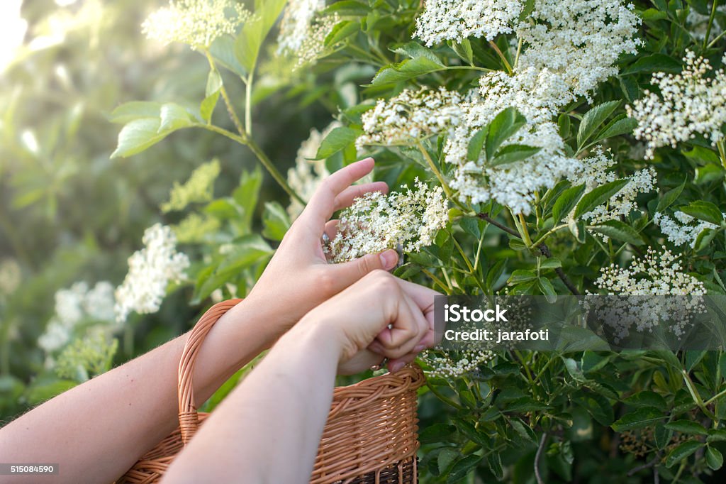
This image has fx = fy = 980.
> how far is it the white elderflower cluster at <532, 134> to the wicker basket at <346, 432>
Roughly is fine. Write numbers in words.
Thirty-two centimetres
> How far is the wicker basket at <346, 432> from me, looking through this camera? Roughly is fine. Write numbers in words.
Ninety-two centimetres
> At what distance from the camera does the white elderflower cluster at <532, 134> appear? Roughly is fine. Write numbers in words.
Eighty-six centimetres
